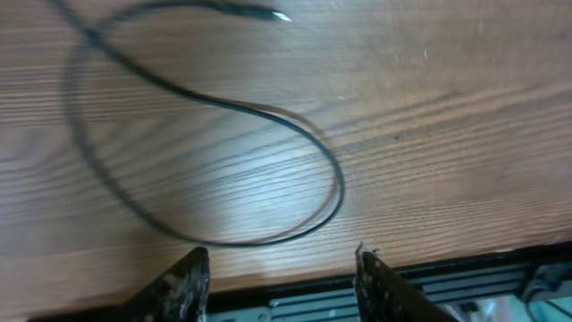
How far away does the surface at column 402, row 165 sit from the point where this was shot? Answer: About 10 inches from the camera.
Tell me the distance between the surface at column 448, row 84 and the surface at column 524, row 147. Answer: Roughly 5 inches in a straight line.
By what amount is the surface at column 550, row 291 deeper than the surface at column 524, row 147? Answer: I'd say 3 inches.
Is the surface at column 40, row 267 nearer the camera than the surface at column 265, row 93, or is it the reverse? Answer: The surface at column 265, row 93 sits closer.
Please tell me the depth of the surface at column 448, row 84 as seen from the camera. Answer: 9 inches or so.
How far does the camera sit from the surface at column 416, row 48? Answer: Estimated at 8 inches.
